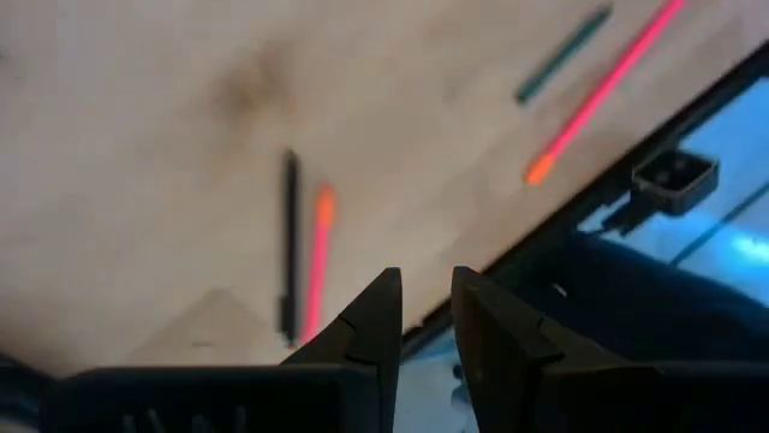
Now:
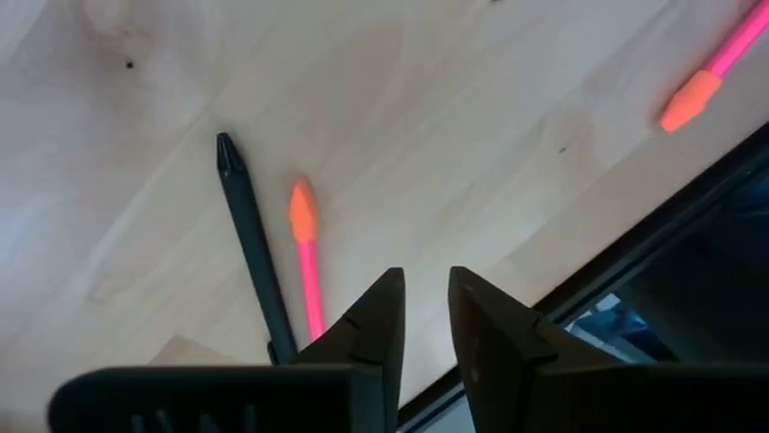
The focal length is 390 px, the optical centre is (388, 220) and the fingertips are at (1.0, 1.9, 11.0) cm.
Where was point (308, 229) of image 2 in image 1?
[328, 218]
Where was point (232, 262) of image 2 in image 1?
[270, 236]
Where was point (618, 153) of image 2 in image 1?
[505, 193]
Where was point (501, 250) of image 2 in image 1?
[432, 249]
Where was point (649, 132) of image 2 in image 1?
[522, 184]
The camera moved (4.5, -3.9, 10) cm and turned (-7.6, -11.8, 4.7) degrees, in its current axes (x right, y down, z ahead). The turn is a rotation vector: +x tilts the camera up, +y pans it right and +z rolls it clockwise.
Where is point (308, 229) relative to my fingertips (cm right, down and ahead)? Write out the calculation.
Same point in image 1: (328, 218)
Lens distortion: small
With the camera's turn undone = (328, 218) rotated by (7.6, 11.8, -4.7) degrees = (407, 168)
Parallax in x = 407 − 308 = 99 px
Pixels from centre = 407 − 388 = 19 px
Depth = (focal length × move right − pixels from centre × move ahead) ÷ parallax = (390 × 4.5 − 19 × 10) ÷ 99 = (1755 − 190) ÷ 99 = 1565 ÷ 99 = 15.8 cm
Right of the camera = (x − centre x) × depth ÷ focal length = (308 − 388) × 15.8 ÷ 390 = -3.2 cm
Down from the camera = (y − centre y) × depth ÷ focal length = (229 − 220) × 15.8 ÷ 390 = 0.4 cm
From the fingertips = (right, down, depth) − fingertips = (-3.2, 0.4, 15.8) − (1.0, 1.9, 11.0) = (-4.2, -1.5, 4.8) cm
Is that point where the fingertips would close? no
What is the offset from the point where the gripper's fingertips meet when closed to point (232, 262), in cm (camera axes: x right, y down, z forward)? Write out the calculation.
Same point in image 1: (270, 236)
Lens distortion: small
With the camera's turn undone = (270, 236) rotated by (7.6, 11.8, -4.7) degrees = (353, 190)
Parallax in x = 353 − 232 = 121 px
Pixels from centre = 353 − 388 = -35 px
Depth = (focal length × move right − pixels from centre × move ahead) ÷ parallax = (390 × 4.5 − (-35) × 10) ÷ 121 = (1755 − (-350)) ÷ 121 = 2105 ÷ 121 = 17.4 cm
Right of the camera = (x − centre x) × depth ÷ focal length = (232 − 388) × 17.4 ÷ 390 = -7.0 cm
Down from the camera = (y − centre y) × depth ÷ focal length = (262 − 220) × 17.4 ÷ 390 = 1.9 cm
From the fingertips = (right, down, depth) − fingertips = (-7.0, 1.9, 17.4) − (1.0, 1.9, 11.0) = (-8.0, 0.0, 6.4) cm
Is that point where the fingertips would close? no
